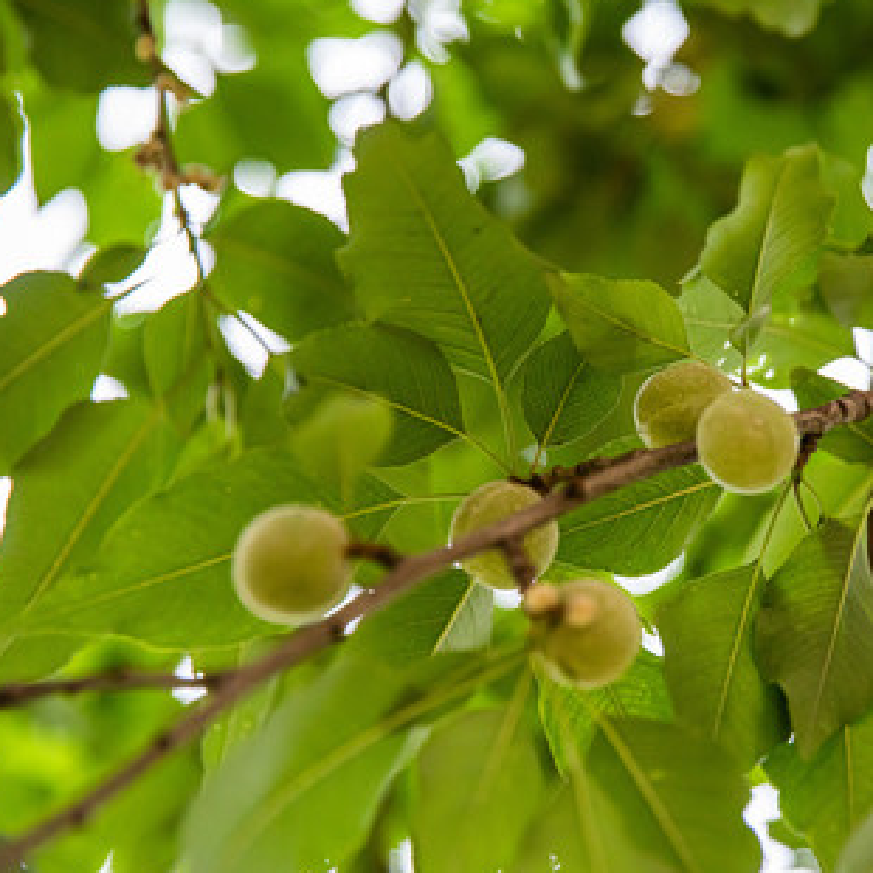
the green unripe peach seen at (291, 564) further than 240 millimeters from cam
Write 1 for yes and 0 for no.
1
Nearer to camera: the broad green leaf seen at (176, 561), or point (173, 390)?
The broad green leaf seen at (176, 561)
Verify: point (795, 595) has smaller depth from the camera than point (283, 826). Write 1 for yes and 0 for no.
0
